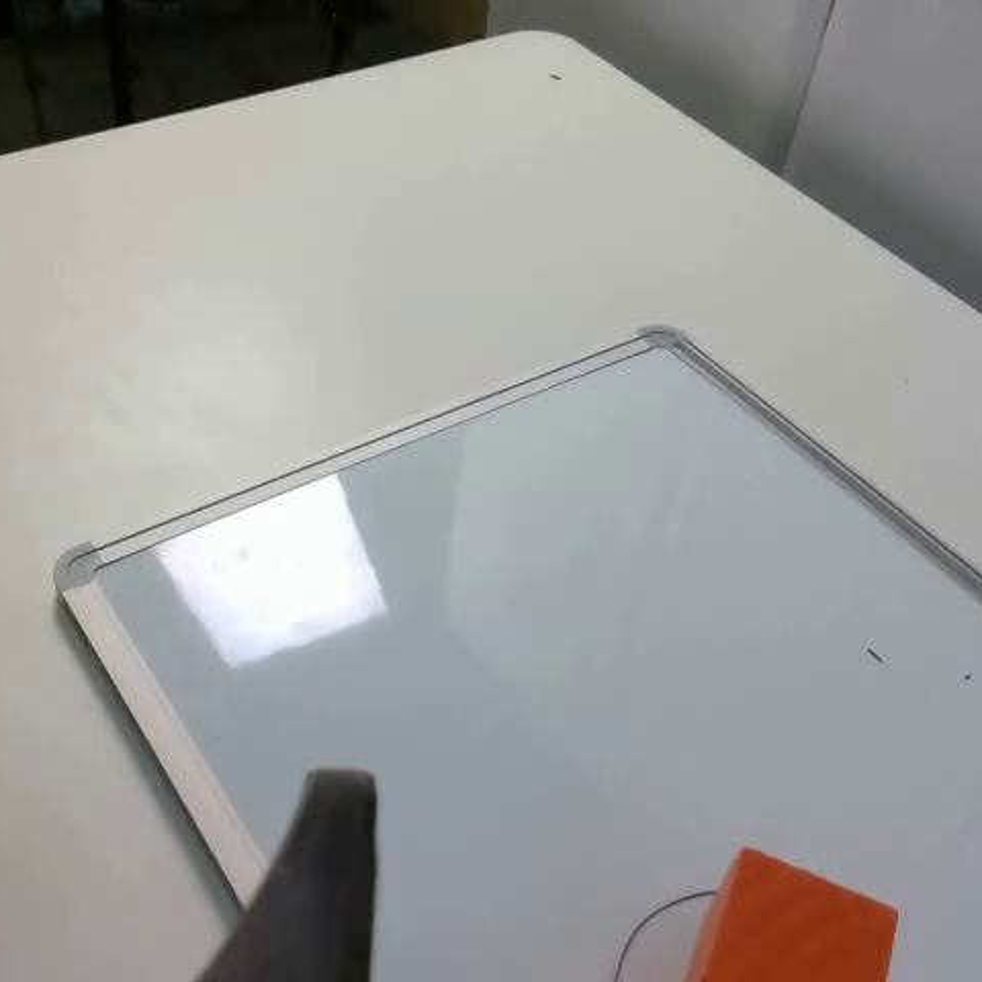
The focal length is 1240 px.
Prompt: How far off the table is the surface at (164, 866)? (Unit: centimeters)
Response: Approximately 0.0cm.

